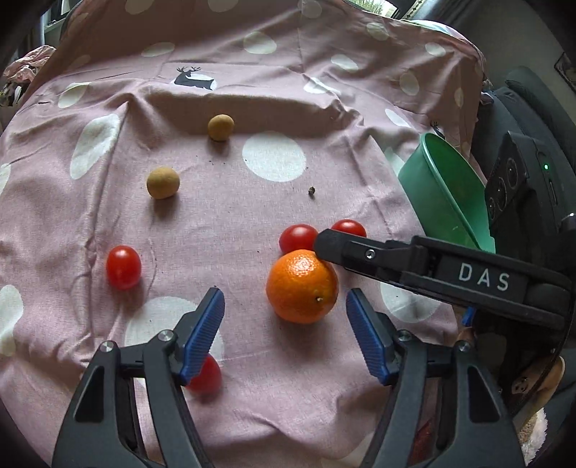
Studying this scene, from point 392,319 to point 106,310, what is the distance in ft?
0.70

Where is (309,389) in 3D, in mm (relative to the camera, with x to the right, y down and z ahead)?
(13, 96, 113)

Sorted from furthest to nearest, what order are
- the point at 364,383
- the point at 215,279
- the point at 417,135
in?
1. the point at 417,135
2. the point at 215,279
3. the point at 364,383

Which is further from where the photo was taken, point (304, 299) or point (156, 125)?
point (156, 125)

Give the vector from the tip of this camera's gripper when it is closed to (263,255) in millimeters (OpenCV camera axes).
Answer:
(-18, -20, 32)

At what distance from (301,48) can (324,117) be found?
0.25 meters

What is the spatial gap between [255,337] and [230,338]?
0.02 metres

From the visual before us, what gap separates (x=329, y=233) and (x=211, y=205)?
0.10 metres

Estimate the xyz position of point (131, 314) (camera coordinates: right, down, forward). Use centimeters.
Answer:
(-10.3, 5.1, 11.1)

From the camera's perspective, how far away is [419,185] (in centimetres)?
19.0

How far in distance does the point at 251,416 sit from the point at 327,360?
7.0 centimetres

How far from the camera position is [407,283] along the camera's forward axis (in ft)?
0.22

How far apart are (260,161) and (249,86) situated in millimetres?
150

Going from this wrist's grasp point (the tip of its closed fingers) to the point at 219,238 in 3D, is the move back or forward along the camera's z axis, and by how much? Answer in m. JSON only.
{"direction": "forward", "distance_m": 0.027}

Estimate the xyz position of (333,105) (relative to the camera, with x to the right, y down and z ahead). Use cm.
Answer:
(5.6, -16.2, 23.6)

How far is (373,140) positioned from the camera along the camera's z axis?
234mm

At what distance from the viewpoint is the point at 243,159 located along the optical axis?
198mm

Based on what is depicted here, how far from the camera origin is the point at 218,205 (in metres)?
0.17

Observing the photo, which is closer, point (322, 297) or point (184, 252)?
point (322, 297)

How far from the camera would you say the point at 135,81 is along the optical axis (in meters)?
0.17

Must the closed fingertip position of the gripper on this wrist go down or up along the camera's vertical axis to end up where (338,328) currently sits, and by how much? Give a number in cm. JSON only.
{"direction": "down", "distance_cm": 3.5}

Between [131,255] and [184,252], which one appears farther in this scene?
[184,252]

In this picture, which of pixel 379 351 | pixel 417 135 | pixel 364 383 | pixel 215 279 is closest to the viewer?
pixel 379 351

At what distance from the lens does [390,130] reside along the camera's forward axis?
0.28 m

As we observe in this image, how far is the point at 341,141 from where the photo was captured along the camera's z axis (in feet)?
0.76

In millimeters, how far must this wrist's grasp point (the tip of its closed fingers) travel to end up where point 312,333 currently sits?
42

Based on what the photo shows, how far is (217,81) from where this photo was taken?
0.793ft
